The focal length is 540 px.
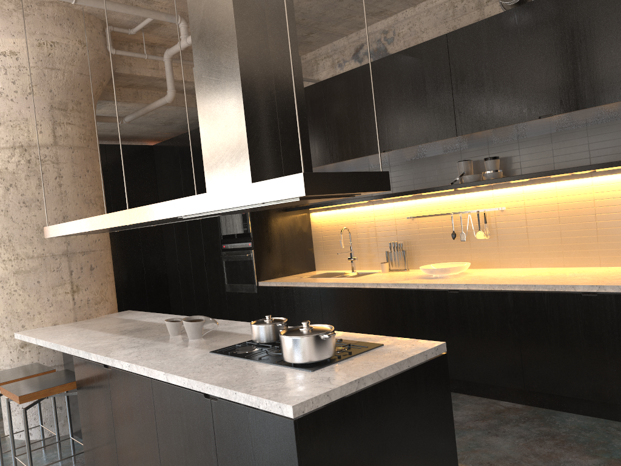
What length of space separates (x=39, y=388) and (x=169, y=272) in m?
4.58

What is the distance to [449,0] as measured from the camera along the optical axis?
549cm

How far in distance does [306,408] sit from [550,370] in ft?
9.09

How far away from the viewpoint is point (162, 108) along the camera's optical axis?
651 cm

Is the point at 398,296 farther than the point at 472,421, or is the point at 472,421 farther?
the point at 398,296

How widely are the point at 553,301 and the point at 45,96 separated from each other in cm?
447

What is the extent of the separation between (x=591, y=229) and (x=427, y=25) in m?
2.67

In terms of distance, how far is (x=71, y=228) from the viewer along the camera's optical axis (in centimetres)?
391

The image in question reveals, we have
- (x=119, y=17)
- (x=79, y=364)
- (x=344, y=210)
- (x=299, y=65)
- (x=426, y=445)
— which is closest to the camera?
(x=426, y=445)

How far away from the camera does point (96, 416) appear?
10.8ft

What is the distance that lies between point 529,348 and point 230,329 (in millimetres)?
2295

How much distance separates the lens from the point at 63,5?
4572 millimetres

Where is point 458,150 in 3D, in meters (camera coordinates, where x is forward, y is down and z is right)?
(5.52, -0.84, 1.51)

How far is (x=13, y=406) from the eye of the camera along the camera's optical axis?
4656 mm

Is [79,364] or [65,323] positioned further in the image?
[65,323]

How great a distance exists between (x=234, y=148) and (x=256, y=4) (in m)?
0.69

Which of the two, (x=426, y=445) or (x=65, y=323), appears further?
(x=65, y=323)

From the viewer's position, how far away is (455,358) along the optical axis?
182 inches

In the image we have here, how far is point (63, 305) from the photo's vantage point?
467cm

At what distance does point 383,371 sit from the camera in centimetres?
228

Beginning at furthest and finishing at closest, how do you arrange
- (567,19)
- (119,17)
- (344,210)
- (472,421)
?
1. (344,210)
2. (119,17)
3. (472,421)
4. (567,19)

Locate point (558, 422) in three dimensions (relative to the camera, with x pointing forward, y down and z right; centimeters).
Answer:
(383, 134, 177)

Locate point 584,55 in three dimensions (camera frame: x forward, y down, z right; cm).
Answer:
(366, -121, 187)
